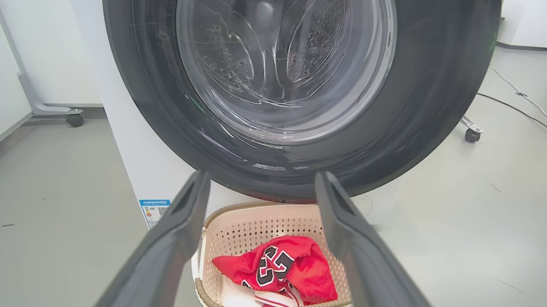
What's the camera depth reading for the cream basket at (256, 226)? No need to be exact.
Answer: Around 58 centimetres
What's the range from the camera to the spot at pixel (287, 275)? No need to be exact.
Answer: Around 44 centimetres
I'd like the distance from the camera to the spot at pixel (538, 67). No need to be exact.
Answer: Around 222 centimetres
